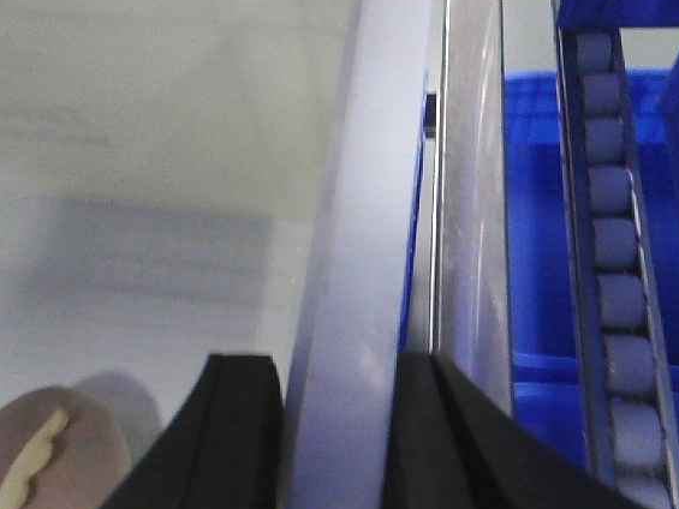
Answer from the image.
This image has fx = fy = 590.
> What distance separates the surface at 436,421 from the surface at 225,292? Answer in m.
0.266
> How far into the scene is the surface at 436,421, counting from the camera? Answer in m.
0.092
> The surface at 192,366 is how far from the camera? Answer in m.
0.327
